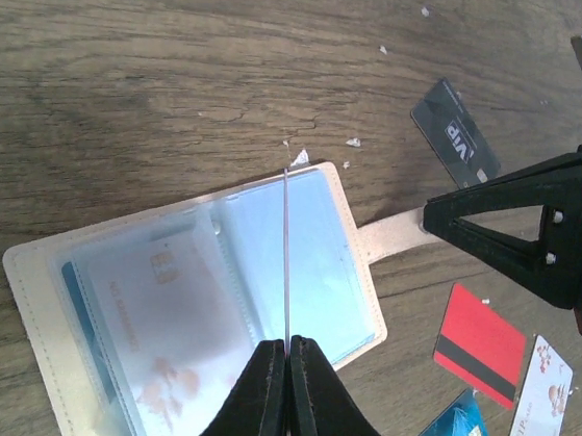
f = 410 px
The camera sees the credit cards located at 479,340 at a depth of 27.5 centimeters.
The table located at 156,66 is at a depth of 18.8 centimeters.
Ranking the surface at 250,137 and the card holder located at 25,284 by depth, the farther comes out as the surface at 250,137.
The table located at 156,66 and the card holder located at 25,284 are 10.9 centimeters apart.
